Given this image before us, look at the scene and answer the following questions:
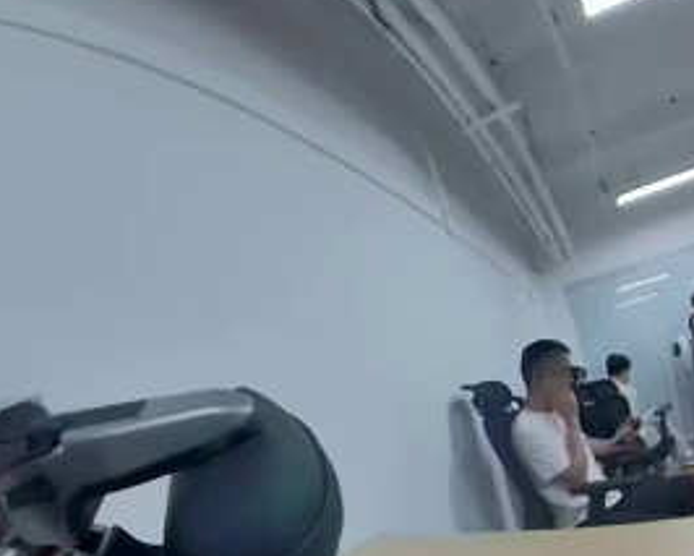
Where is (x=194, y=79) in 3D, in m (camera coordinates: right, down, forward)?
(-0.456, -0.656, 1.218)

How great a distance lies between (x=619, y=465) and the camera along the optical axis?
57.76 inches

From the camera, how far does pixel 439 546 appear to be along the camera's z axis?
77.2 centimetres

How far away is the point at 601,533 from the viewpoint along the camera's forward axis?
63.8cm

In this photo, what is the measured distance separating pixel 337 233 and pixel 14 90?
1.056 meters

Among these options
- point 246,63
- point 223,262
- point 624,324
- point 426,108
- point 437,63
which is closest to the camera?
point 223,262

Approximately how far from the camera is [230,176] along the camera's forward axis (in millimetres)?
1149

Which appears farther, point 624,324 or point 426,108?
point 624,324

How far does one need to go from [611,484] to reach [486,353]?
118.9 cm

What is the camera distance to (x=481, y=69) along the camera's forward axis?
2.228 metres

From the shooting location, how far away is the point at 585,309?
4659mm

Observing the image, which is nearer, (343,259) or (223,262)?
(223,262)

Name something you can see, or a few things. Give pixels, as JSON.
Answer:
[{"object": "case", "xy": [249, 489]}]

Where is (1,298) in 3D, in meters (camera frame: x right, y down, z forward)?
(-0.583, -0.006, 0.535)

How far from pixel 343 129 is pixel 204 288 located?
1.283 m

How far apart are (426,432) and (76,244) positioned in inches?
50.15

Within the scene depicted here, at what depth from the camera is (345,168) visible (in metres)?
1.754

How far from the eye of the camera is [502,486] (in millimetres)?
1809
